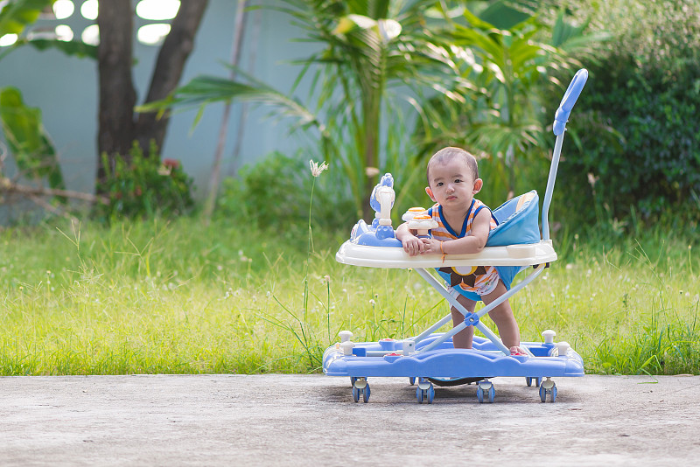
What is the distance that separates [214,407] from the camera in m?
5.83

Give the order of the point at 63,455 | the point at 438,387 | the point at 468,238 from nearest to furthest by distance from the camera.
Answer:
the point at 63,455 < the point at 468,238 < the point at 438,387

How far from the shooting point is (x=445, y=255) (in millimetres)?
5633

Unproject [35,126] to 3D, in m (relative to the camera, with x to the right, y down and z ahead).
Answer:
(-3.51, -1.20, 17.83)

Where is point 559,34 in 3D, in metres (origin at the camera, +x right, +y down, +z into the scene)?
(1.60, -1.52, 12.23)

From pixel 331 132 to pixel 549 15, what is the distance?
2.38 m

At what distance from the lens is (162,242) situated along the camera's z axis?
11.7 m

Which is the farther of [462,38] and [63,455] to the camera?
[462,38]

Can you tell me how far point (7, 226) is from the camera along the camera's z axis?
53.2 feet

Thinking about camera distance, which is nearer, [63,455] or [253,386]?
[63,455]

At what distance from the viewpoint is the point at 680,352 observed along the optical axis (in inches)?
276

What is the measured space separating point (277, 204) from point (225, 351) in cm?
845

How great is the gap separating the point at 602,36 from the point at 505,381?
5447 mm

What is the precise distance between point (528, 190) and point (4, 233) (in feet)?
15.3

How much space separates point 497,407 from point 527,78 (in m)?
7.17

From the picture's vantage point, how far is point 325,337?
755 centimetres

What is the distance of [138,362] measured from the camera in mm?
7246

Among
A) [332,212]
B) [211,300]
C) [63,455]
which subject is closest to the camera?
[63,455]

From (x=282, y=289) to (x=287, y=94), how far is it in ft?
30.6

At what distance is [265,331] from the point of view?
7.70 m

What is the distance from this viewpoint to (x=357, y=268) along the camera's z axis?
10336 mm

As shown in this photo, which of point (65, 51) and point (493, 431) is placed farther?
point (65, 51)

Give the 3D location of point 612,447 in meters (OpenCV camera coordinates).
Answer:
(0.78, 0.63, 4.74)
